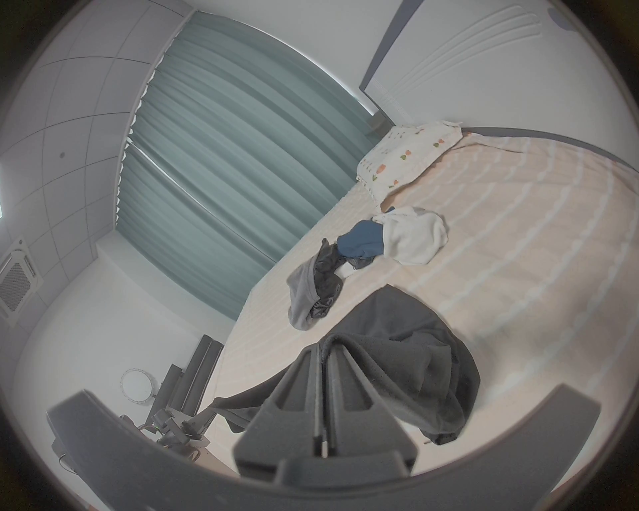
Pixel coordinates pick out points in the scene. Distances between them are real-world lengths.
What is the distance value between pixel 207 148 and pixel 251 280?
1569 mm

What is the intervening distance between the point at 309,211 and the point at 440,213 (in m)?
1.307

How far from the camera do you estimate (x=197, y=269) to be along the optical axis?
81.87 inches

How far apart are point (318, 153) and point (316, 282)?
4.002ft

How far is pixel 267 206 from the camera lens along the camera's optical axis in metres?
1.566

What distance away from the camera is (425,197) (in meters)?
0.439

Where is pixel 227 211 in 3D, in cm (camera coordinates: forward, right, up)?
(160.2, -92.9, 45.8)

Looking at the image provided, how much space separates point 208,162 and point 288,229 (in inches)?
40.63

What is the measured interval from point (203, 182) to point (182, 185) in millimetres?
292

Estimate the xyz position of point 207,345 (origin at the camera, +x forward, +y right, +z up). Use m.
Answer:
(2.166, -1.695, -1.369)

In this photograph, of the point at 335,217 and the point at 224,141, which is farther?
the point at 224,141

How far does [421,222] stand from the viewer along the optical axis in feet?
1.041

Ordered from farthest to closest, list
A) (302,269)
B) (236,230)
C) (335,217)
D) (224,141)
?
(236,230), (224,141), (335,217), (302,269)

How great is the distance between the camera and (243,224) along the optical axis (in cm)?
167.9

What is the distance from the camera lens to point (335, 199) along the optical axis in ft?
4.902

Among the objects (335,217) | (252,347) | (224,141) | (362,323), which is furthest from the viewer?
(224,141)

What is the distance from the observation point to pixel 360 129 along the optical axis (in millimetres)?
1179

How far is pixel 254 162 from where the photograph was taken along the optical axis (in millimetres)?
1349

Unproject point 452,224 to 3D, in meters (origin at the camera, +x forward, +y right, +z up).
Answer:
(0.315, 0.293, 0.070)

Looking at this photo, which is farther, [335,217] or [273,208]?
[273,208]

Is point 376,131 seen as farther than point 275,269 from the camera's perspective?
No

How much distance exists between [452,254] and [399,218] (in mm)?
132

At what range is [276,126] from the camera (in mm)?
1186
